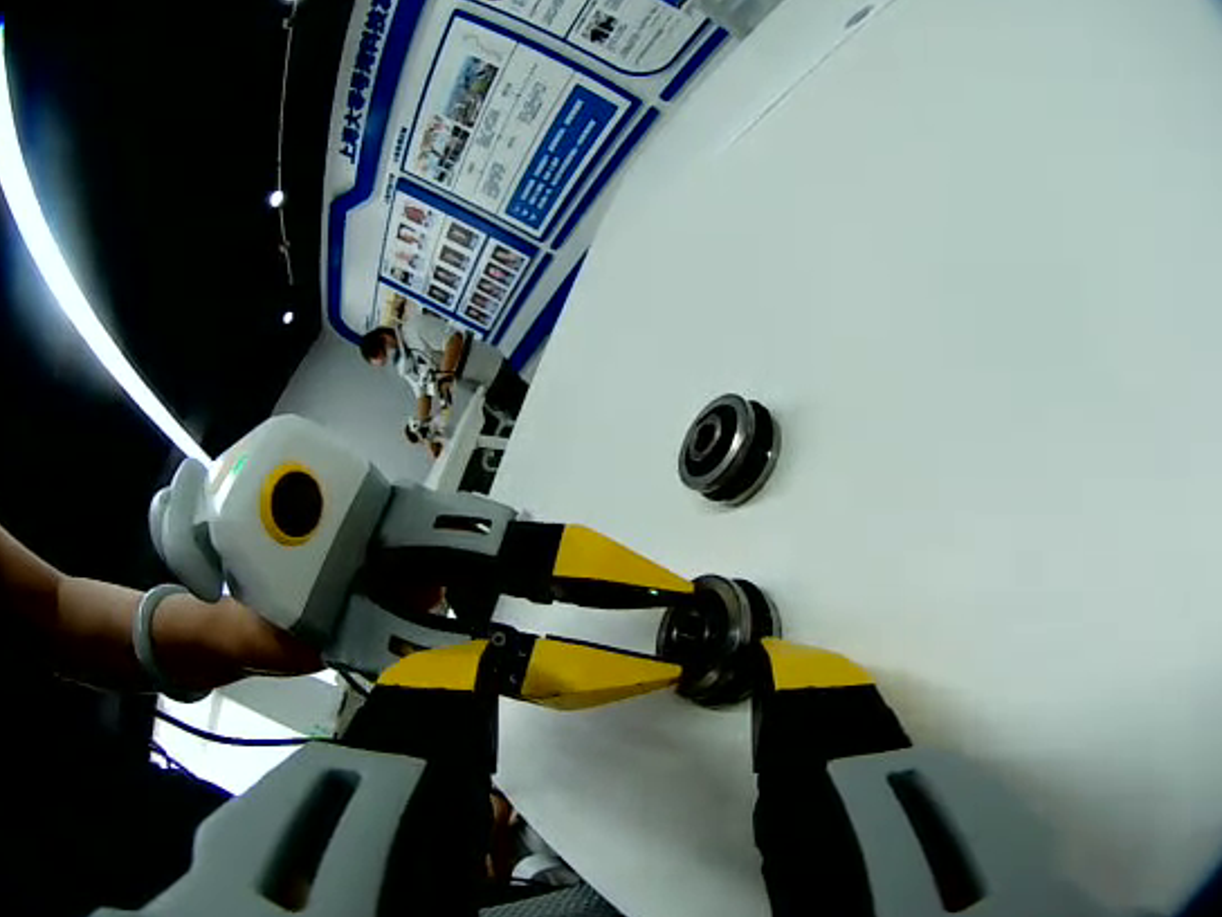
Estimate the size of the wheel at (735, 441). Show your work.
Physical size ≈ 4.0 cm
Opposite edges: (701, 493), (760, 405)
Size in the image = √((760 − 701)² + (493 − 405)²) = 106 px
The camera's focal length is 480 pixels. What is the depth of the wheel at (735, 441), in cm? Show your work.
Depth = focal length × physical size / size in the image = 480 × 4.0 / 106 = 18.1 cm
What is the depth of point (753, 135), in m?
0.378
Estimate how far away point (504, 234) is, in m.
2.807
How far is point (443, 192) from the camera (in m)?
2.569
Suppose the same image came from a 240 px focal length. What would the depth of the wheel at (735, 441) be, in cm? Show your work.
Depth = focal length × physical size / size in the image = 240 × 4.0 / 106 = 9.1 cm
